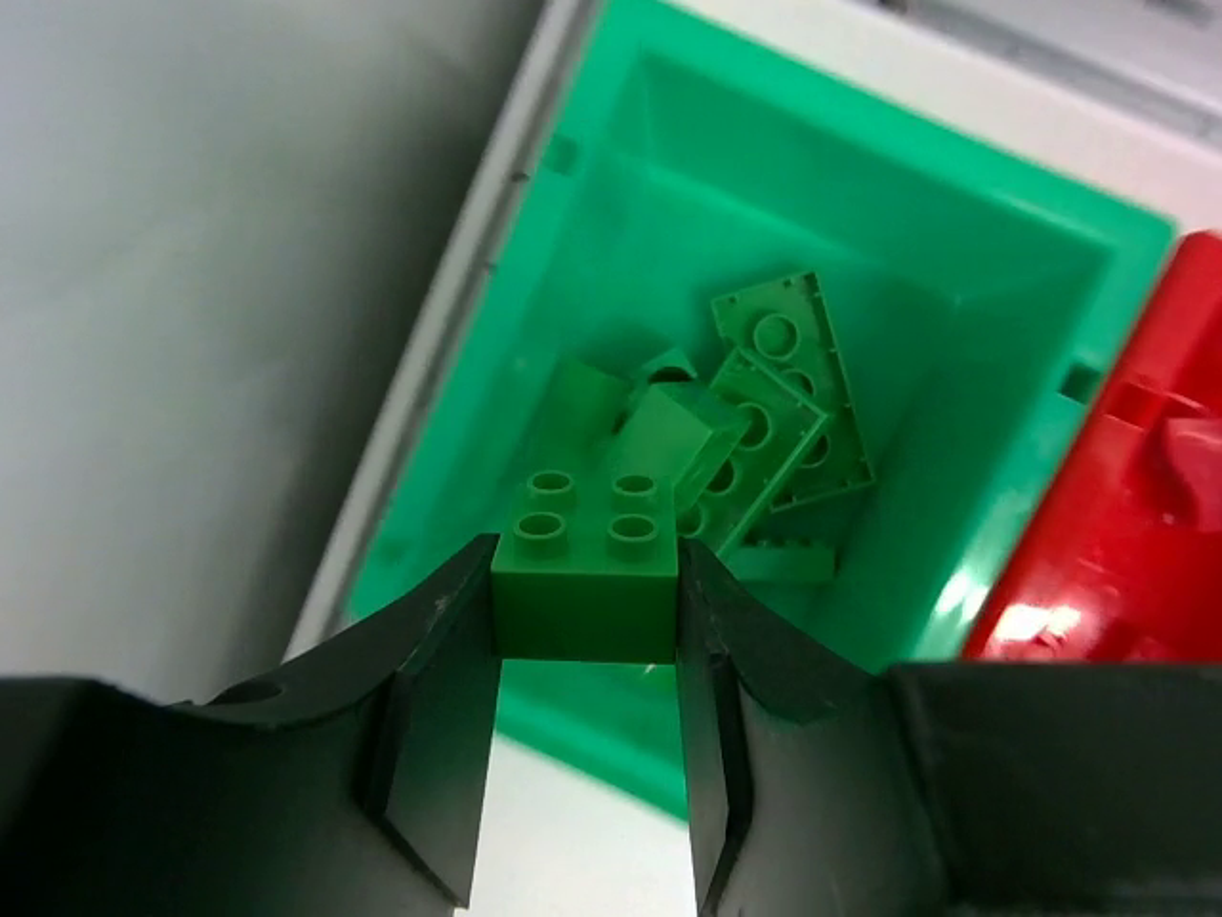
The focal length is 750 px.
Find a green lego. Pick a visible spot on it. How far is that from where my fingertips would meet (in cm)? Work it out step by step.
Where the fingertips would meet: pixel (586, 551), depth ≈ 14.9 cm
Green lego: pixel (587, 554), depth ≈ 12.7 cm
Forward = object depth - fingertip depth = 12.7 - 14.9 = -2.2 cm
Right of the fingertips ≈ 0.1 cm
Down from the fingertips ≈ -0.2 cm
Distance = sqrt(forward^2 + right^2 + down^2) = sqrt((-2.2)^2 + 0.1^2 + (-0.2)^2) = 2.2 cm
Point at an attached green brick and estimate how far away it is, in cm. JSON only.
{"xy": [680, 434], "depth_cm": 18.2}
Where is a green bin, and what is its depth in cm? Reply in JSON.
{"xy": [711, 167], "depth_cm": 19.4}
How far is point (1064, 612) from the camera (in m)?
0.218
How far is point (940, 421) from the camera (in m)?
0.185
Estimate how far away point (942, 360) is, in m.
0.205
